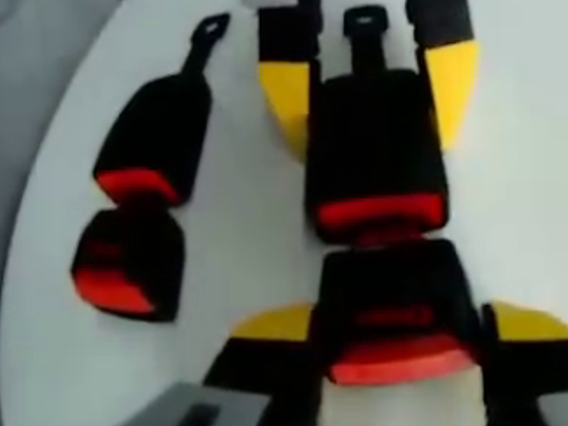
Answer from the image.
Input: I need to know if the point at (514, 114) is closer than 0.23 m to the camera. Reply YES or NO.
Output: YES
Input: Which one is more distant from the lens: the point at (291, 235) or the point at (468, 400)?
Output: point at (291, 235)
Input: Which of the two, the point at (416, 30) or the point at (79, 72), is further from the camera?
Output: point at (79, 72)
